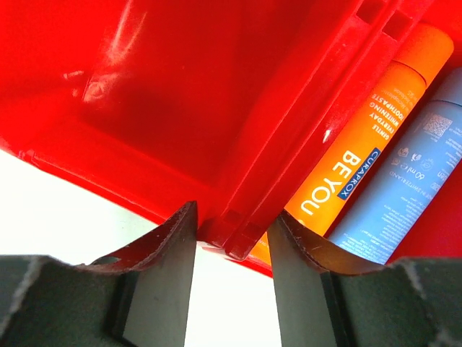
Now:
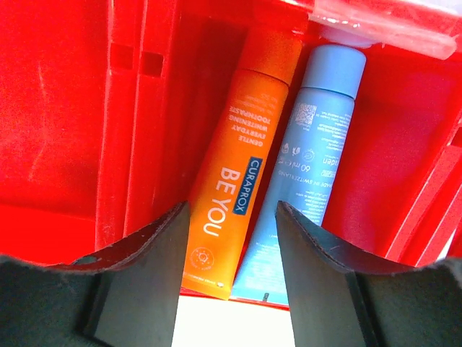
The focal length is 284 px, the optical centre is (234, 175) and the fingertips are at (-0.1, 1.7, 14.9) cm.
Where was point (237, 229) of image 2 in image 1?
[332, 212]
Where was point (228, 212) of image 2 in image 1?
[334, 194]
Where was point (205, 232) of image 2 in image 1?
[301, 208]
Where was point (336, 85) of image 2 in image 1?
out of view
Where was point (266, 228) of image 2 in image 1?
[358, 221]
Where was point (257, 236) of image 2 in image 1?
[347, 225]
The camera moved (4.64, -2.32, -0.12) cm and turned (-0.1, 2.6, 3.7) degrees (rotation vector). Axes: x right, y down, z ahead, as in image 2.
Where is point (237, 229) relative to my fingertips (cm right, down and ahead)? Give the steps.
Same point in image 1: (332, 212)
Lens distortion: small
Without the rotation = (332, 212) rotated by (0.1, -2.6, -3.7) degrees = (320, 205)
Parallax in x = 320 − 237 = 83 px
Pixels from centre = 320 − 234 = 86 px
Depth = (focal length × move right − pixels from centre × move ahead) / parallax = (284 × 4.64 − 86 × (-0.12)) / 83 = (1317.76 − (-10.32)) / 83 = 1328.08 / 83 = 16.0 cm
Right of the camera = (x − centre x) × depth / focal length = (237 − 234) × 16.0 / 284 = 0.2 cm
Down from the camera = (y − centre y) × depth / focal length = (229 − 175) × 16.0 / 284 = 3.0 cm
From the fingertips = (right, down, depth) − fingertips = (0.2, 3.0, 16.0) − (-0.1, 1.7, 14.9) = (0.3, 1.3, 1.1) cm
If I closed now, would that point be between the fingertips? maybe
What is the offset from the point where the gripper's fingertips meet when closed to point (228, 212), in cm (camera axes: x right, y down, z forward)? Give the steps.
Same point in image 1: (334, 194)
Lens distortion: small
Without the rotation = (334, 194) rotated by (0.1, -2.6, -3.7) degrees = (321, 187)
Parallax in x = 321 − 228 = 93 px
Pixels from centre = 321 − 234 = 87 px
Depth = (focal length × move right − pixels from centre × move ahead) / parallax = (284 × 4.64 − 87 × (-0.12)) / 93 = (1317.76 − (-10.44)) / 93 = 1328.2 / 93 = 14.3 cm
Right of the camera = (x − centre x) × depth / focal length = (228 − 234) × 14.3 / 284 = -0.3 cm
Down from the camera = (y − centre y) × depth / focal length = (212 − 175) × 14.3 / 284 = 1.9 cm
From the fingertips = (right, down, depth) − fingertips = (-0.3, 1.9, 14.3) − (-0.1, 1.7, 14.9) = (-0.2, 0.2, -0.6) cm
If I closed now, would that point be between the fingertips? yes
